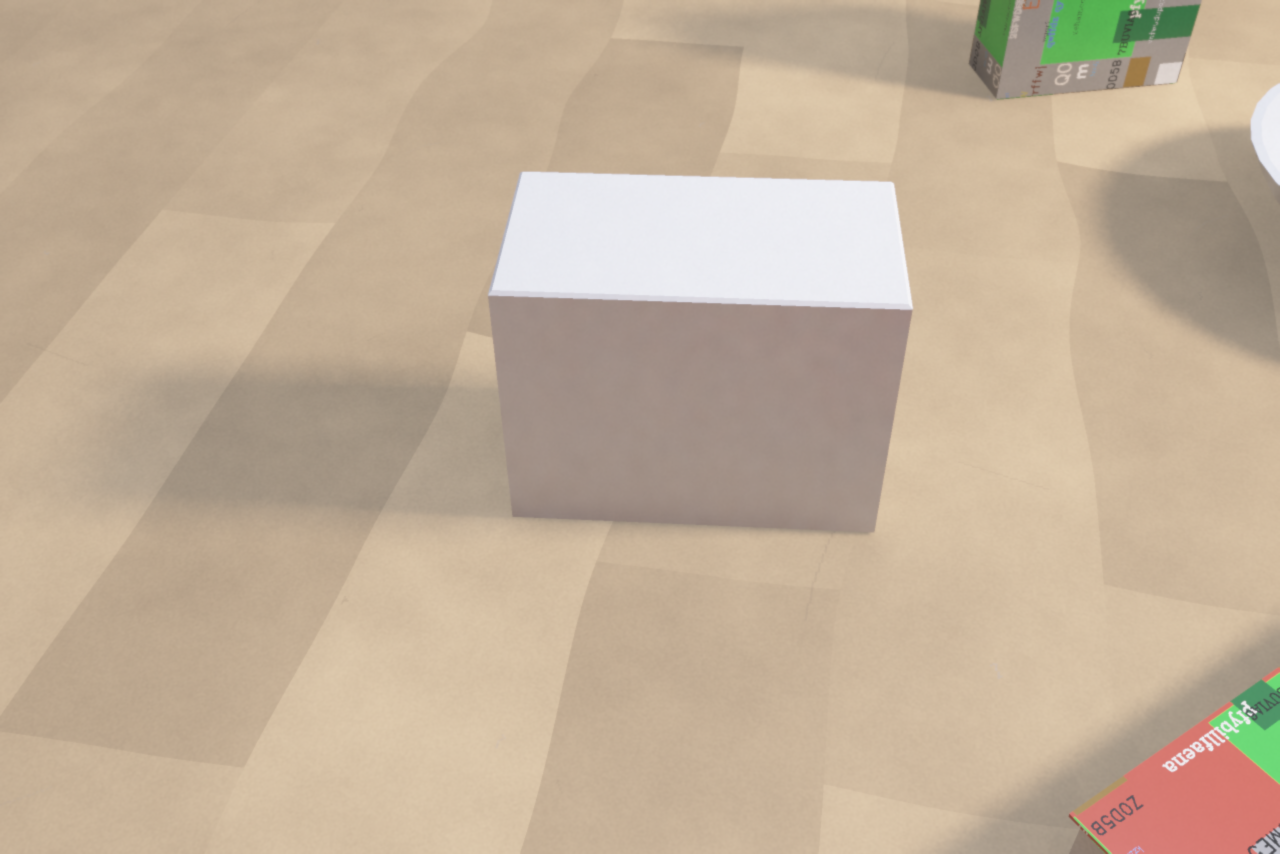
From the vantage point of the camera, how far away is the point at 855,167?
0.418 metres

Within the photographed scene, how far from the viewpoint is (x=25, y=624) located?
10.97 inches

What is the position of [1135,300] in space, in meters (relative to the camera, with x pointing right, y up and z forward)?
(0.143, 0.036, 0.363)

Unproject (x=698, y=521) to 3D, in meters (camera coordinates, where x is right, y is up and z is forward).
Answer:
(0.014, -0.022, 0.297)

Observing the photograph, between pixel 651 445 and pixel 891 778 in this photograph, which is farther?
pixel 651 445

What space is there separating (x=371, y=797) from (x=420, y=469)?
9.2 centimetres

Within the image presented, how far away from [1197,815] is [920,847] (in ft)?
0.162

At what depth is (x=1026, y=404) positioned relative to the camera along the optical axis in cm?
33.0

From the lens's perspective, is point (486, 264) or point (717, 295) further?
point (486, 264)

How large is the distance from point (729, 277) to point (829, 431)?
4.2 cm

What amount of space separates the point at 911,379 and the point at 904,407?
0.47 inches

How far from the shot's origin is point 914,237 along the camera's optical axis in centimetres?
38.7

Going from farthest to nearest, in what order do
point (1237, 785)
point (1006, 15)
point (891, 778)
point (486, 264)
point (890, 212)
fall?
point (1006, 15)
point (486, 264)
point (890, 212)
point (891, 778)
point (1237, 785)

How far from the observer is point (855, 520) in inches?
11.55

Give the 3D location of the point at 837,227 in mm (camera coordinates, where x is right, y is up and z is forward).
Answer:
(43, 43, 272)

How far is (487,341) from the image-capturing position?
0.351 meters

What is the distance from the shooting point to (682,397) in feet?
0.890

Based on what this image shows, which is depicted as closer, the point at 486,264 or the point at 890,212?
the point at 890,212

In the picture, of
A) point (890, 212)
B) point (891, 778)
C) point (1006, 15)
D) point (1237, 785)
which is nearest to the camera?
point (1237, 785)

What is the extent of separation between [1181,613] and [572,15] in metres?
0.340

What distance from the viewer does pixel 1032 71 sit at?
0.445m

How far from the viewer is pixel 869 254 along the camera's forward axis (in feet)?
0.868

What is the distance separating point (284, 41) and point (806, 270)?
31.1 centimetres
